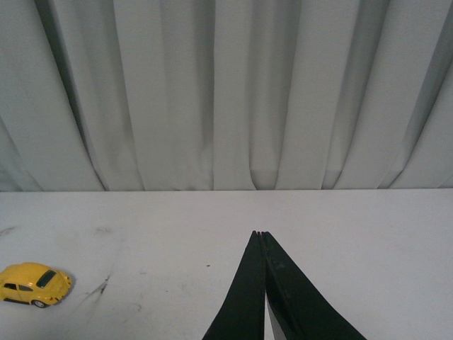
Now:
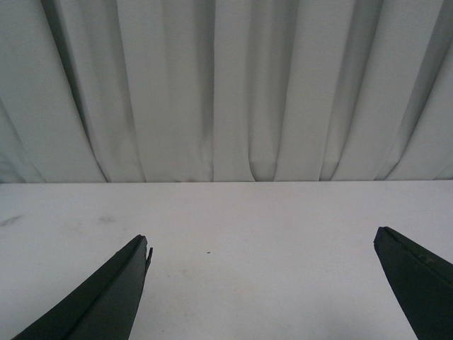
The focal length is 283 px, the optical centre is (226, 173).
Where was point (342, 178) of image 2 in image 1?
[345, 187]
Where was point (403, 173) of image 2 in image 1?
[407, 181]
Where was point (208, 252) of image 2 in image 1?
[208, 265]
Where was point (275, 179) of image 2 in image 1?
[276, 188]
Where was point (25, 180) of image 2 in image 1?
[21, 189]
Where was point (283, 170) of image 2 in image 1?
[285, 178]
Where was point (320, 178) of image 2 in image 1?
[322, 187]
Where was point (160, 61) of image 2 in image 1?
[158, 68]
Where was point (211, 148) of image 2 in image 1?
[211, 156]
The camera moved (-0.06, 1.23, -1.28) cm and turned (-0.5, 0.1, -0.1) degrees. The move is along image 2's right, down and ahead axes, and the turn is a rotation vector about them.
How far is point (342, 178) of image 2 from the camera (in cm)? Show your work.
Same point in image 1: (345, 187)
Lens distortion: small
Without the rotation = (345, 187) rotated by (0.5, -0.1, 0.1) degrees = (344, 185)
Parallax in y = 185 - 178 = 7 px, too small to triangulate
Depth by eye ≈ 60.8 cm
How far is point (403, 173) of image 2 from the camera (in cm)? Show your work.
Same point in image 1: (407, 181)
Lens distortion: small
Without the rotation = (407, 181) rotated by (0.5, -0.1, 0.1) degrees = (406, 179)
Parallax in y = 179 - 173 = 6 px, too small to triangulate
Depth by eye ≈ 60.0 cm
